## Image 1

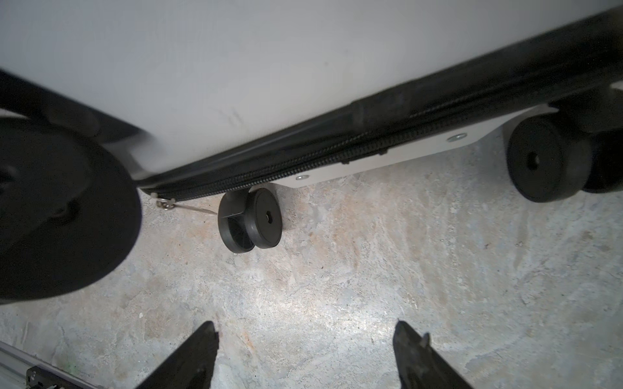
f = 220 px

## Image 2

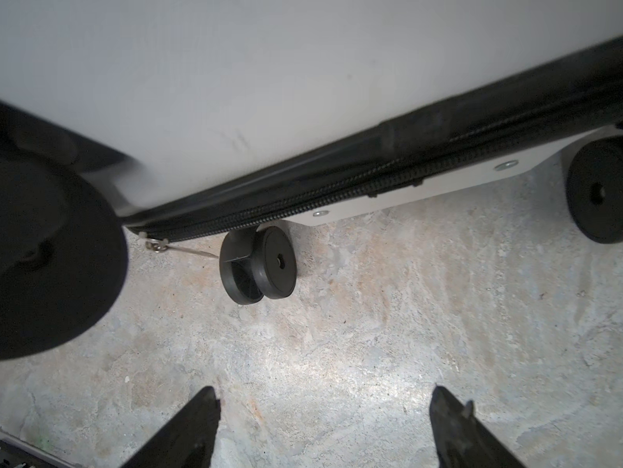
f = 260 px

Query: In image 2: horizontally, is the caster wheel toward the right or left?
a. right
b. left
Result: a. right
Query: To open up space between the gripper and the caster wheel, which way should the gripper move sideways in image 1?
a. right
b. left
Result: b. left
